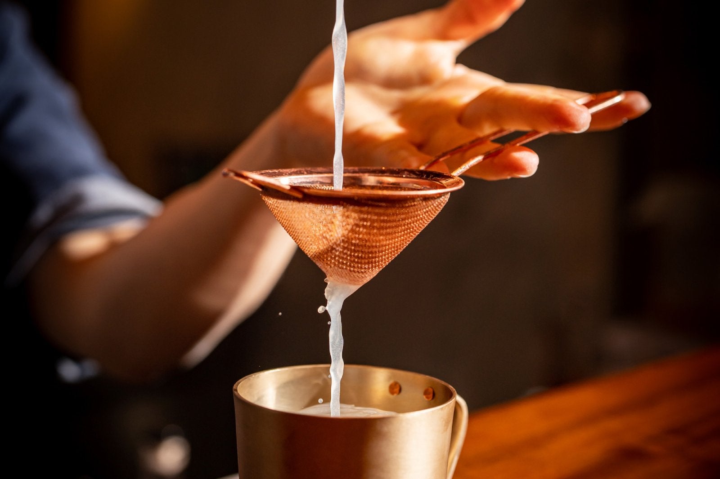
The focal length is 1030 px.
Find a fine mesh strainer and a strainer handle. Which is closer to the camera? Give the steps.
Fine mesh strainer: pixel (369, 203), depth ≈ 35.9 cm
Strainer handle: pixel (524, 139), depth ≈ 41.4 cm
Depths: 35.9 < 41.4
Answer: fine mesh strainer
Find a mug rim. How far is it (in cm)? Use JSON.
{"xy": [347, 419], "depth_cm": 31.7}
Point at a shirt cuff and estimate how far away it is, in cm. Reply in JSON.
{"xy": [80, 215], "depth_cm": 64.4}
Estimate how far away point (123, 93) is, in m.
0.658
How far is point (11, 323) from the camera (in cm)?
66.5
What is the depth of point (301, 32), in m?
0.745
